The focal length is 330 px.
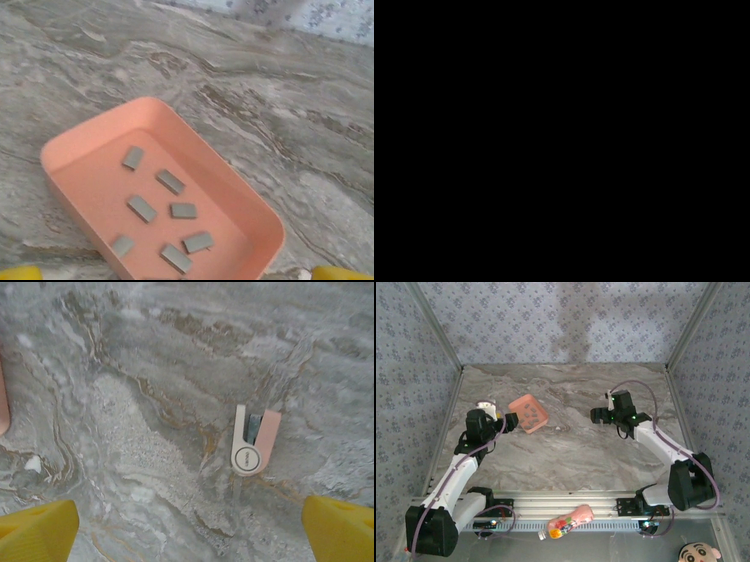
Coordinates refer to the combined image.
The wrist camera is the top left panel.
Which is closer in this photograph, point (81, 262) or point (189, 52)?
point (81, 262)

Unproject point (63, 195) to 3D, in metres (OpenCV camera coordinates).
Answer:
(-0.088, 0.040, 0.232)

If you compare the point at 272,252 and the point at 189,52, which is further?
the point at 189,52

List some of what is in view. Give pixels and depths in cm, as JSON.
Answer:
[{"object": "salmon-pink rectangular plastic tray", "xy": [57, 155], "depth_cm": 26.7}]

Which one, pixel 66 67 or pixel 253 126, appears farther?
pixel 253 126

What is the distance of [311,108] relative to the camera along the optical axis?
1.576 feet

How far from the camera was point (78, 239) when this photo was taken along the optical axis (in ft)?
0.841

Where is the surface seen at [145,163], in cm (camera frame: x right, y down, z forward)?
(-4.1, 2.3, 32.0)

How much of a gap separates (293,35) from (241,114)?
26.1 cm

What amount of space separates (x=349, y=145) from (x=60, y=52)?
387 mm

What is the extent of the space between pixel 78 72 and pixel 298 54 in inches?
14.41

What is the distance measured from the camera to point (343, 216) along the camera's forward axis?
375 mm

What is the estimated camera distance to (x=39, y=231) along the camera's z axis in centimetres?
25.0

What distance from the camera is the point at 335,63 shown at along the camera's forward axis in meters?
0.588

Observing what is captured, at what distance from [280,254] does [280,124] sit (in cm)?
17.7

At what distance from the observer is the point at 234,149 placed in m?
0.379

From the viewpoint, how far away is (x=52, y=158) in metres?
0.263

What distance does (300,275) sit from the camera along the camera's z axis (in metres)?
0.309
